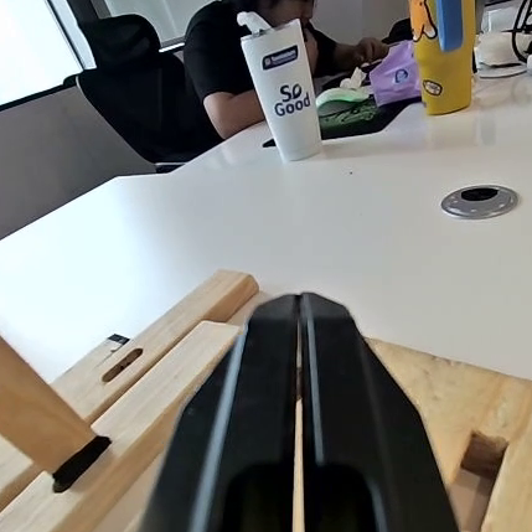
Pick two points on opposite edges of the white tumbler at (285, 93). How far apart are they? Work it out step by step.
Real span ≈ 7.3 cm
Opposite edges: (260, 101), (312, 85)
Apparent span = √((312 − 260)² + (101 − 85)²) = 54 px
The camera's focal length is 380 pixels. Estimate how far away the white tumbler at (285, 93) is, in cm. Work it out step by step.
Depth = focal length × real span / apparent span = 380 × 7.3 / 54 = 51.4 cm
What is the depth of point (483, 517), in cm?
11.9
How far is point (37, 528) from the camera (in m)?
0.15
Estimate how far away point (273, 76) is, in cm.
48.8
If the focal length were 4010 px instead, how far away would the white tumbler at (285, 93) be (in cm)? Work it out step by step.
Depth = focal length × real span / apparent span = 4010 × 7.3 / 54 = 542.1 cm
